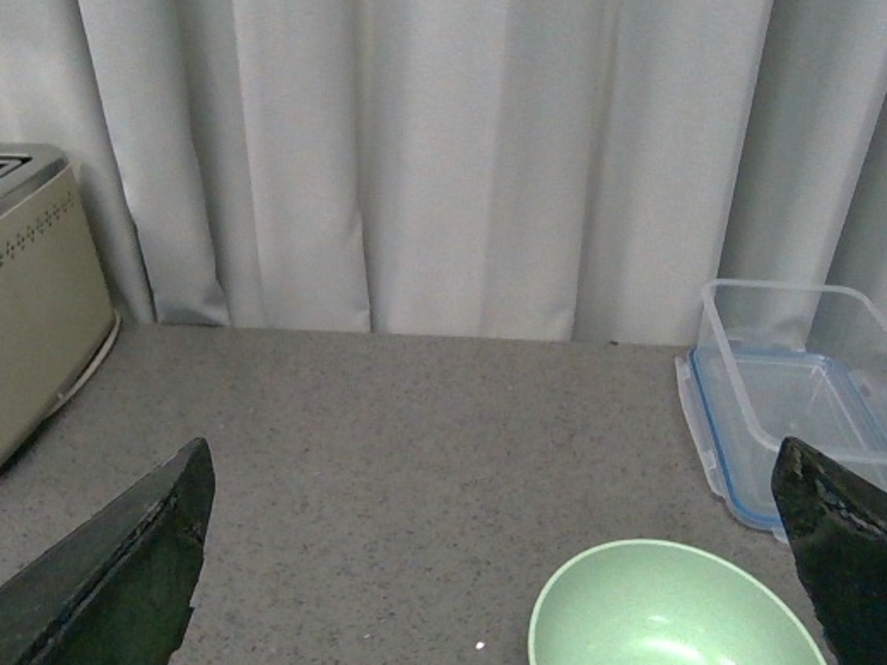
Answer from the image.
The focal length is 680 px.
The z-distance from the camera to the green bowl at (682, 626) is thirty-seven centimetres.
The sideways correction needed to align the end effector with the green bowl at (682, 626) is thirteen centimetres to the right.
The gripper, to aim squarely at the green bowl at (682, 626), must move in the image down.
